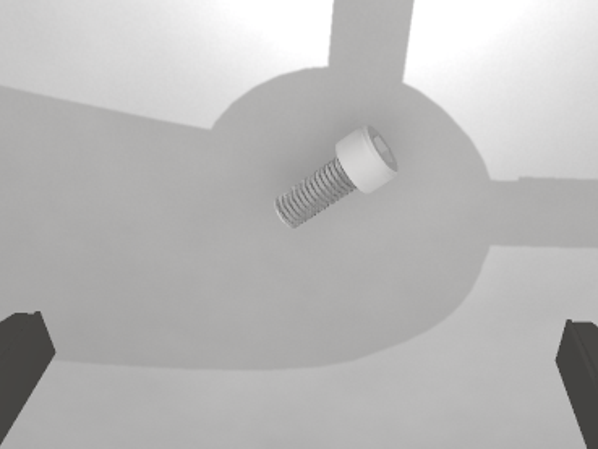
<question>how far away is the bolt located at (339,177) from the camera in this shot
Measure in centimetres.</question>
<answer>15.7 cm from the camera.</answer>
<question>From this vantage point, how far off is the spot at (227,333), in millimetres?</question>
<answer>It's about 205 mm away.</answer>
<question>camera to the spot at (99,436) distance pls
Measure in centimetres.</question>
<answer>24.3 cm, roughly.</answer>
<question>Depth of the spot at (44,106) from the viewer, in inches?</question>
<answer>It's about 6.7 in away.</answer>
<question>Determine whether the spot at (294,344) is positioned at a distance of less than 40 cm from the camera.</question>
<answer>Yes.</answer>
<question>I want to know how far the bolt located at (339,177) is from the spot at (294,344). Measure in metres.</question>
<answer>Looks like 0.072 m.</answer>
